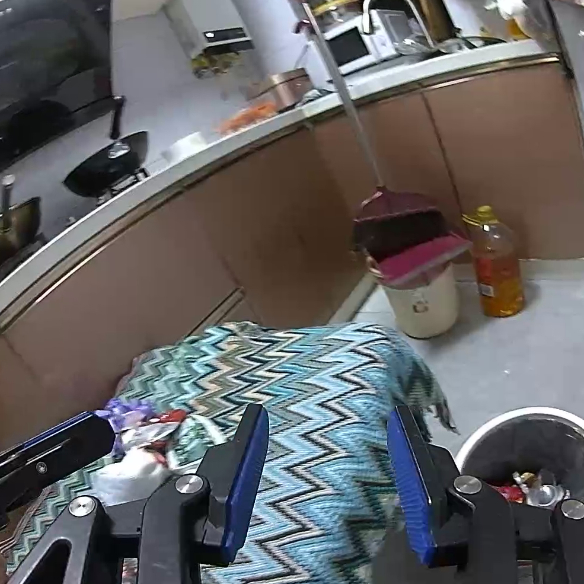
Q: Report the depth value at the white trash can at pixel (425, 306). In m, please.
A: 1.076 m
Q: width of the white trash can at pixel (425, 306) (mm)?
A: 212 mm
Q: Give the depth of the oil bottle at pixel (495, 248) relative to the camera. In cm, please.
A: 97.9 cm
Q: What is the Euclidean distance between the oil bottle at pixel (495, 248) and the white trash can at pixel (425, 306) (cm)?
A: 27.7 cm
